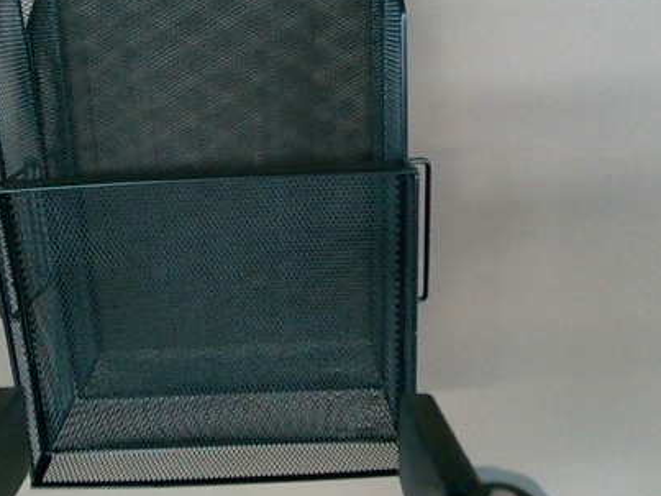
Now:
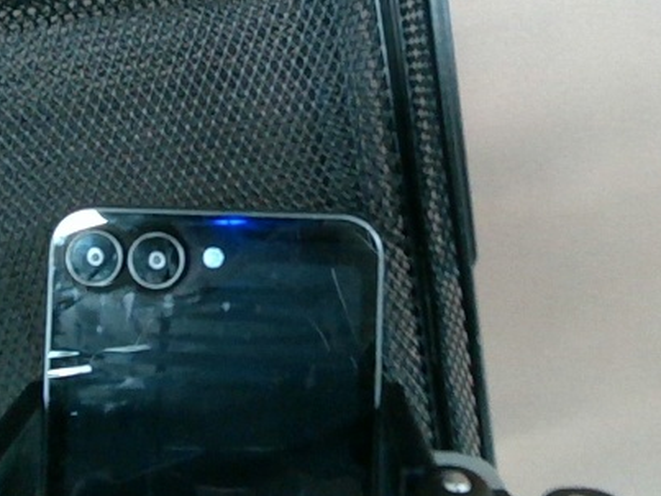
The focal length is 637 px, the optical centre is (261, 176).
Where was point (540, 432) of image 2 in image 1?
[479, 387]
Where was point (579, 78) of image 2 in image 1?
[536, 184]
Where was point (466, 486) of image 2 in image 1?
on the gripper
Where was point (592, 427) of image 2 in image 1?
[513, 390]
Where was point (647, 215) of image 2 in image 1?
[567, 270]
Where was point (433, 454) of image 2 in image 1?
on the gripper
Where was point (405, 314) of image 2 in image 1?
[393, 313]
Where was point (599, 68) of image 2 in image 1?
[549, 179]
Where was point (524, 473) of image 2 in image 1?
[465, 409]
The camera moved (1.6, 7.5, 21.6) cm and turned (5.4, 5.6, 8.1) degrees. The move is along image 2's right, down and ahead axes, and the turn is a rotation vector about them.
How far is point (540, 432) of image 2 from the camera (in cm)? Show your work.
In image 1: (479, 387)
Lens distortion: small
Corrected for the turn = (479, 387) rotated by (-5.4, -5.6, -8.1) degrees = (449, 419)
Disparity in x = 449 - 540 = -91 px
Pixels from centre = 449 - 261 = 188 px
Depth = (focal length * move right - pixels from centre * move ahead) / disparity = (637 * 1.6 - 188 * 21.6) / (-91) = (1019.2 - 4060.8) / (-91) = -3041.6 / (-91) = 33.4 cm
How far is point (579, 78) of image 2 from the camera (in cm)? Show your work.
In image 1: (536, 184)
Lens distortion: small
Corrected for the turn = (536, 184) rotated by (-5.4, -5.6, -8.1) degrees = (468, 209)
Disparity in y = 209 - 78 = 131 px
Pixels from centre = 209 - 176 = 33 px
Depth = (focal length * move down - pixels from centre * move ahead) / disparity = (637 * 7.5 - 33 * 21.6) / 131 = (4777.5 - 712.8) / 131 = 4064.7 / 131 = 31.0 cm
